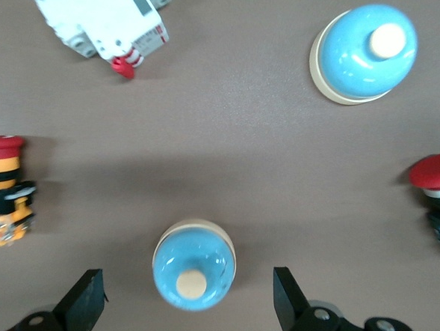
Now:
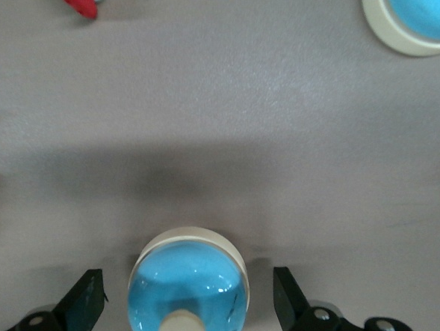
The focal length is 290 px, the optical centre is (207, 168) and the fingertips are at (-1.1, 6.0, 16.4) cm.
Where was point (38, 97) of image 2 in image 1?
[92, 130]
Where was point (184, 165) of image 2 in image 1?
[191, 176]
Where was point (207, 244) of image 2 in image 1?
[207, 230]
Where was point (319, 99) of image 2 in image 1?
[283, 132]
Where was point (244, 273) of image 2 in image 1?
[232, 250]
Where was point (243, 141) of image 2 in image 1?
[232, 160]
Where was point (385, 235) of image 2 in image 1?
[329, 224]
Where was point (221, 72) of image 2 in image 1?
[217, 114]
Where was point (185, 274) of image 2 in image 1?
[192, 249]
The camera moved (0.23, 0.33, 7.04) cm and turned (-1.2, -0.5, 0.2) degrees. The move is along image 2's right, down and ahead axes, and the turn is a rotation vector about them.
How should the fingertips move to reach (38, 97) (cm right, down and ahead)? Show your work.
Match in image 1: (92, 130)
Lens distortion: small
Corrected for the turn = (92, 130) rotated by (1.2, 0.5, -0.2) degrees = (94, 124)
Parallax in x = 94 − 38 = 56 px
Pixels from centre = 94 − 207 = -113 px
Depth = (focal length × move right − pixels from centre × move ahead) / parallax = (290 × 0.23 − (-113) × 7.04) / 56 = (66.7 − (-795.52)) / 56 = 862.22 / 56 = 15.4 cm
Right of the camera = (x − centre x) × depth / focal length = (38 − 207) × 15.4 / 290 = -9.0 cm
Down from the camera = (y − centre y) × depth / focal length = (97 − 168) × 15.4 / 290 = -3.8 cm
From the fingertips = (right, down, depth) − fingertips = (-9.0, -3.8, 15.4) − (-1.1, 6.0, 16.4) = (-7.9, -9.8, -1.0) cm
Is that point where the fingertips would close? no
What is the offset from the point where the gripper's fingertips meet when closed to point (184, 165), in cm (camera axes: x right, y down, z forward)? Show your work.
Match in image 1: (191, 176)
Lens distortion: small, but the parallax is too slight for a reliable depth
Depth by eye ≈ 15.1 cm
Right of the camera = (x − centre x) × depth / focal length = (184 − 207) × 15.1 / 290 = -1.2 cm
Down from the camera = (y − centre y) × depth / focal length = (165 − 168) × 15.1 / 290 = -0.2 cm
From the fingertips = (right, down, depth) − fingertips = (-1.2, -0.2, 15.1) − (-1.1, 6.0, 16.4) = (-0.1, -6.2, -1.3) cm
Is that point where the fingertips would close? no
